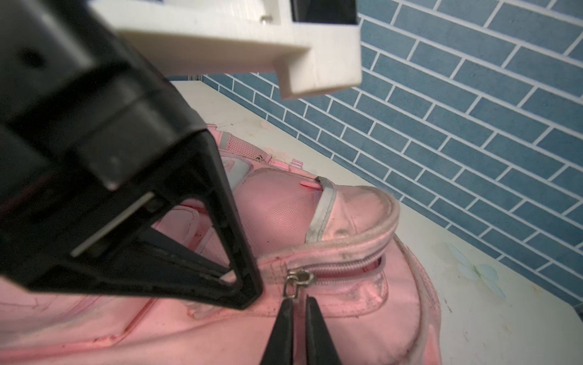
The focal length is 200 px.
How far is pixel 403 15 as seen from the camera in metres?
0.414

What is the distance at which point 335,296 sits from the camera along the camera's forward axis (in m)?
0.109

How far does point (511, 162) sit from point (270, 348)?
1.897ft

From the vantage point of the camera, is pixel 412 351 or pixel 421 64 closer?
pixel 412 351

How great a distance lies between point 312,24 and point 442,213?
1.920ft

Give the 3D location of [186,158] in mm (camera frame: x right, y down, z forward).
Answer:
(-33, -9, 62)

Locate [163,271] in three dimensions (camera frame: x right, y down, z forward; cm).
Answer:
(-5.6, 3.2, 8.6)

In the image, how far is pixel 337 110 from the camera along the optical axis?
55.1 cm

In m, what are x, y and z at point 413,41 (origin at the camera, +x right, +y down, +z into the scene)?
(0.240, -0.288, 0.422)

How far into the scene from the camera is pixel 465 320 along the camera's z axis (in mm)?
315

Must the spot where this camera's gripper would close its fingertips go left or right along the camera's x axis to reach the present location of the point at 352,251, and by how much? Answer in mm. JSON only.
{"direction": "right", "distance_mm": 28}

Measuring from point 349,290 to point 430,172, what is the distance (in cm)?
49.4

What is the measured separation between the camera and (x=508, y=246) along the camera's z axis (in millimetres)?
477

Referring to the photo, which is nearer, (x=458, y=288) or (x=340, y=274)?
(x=340, y=274)

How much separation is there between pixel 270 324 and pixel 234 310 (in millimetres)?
20

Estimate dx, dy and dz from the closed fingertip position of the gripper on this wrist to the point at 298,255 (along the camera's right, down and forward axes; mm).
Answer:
(2, -21, 7)

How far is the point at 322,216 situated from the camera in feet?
0.400

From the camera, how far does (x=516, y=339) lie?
0.318 m

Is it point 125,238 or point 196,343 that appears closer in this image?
point 125,238

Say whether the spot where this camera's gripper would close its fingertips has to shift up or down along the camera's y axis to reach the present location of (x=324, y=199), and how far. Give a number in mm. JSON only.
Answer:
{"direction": "up", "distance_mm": 45}

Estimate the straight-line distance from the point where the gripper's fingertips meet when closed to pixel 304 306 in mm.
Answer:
5

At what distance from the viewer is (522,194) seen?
0.428 meters

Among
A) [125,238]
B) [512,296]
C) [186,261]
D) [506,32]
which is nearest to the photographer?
[125,238]

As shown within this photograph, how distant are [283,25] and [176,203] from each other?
0.218 ft

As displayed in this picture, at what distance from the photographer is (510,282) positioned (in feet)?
1.397

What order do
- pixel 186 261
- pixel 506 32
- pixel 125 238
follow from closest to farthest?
pixel 125 238 < pixel 186 261 < pixel 506 32

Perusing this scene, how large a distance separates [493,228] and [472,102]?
0.904 feet
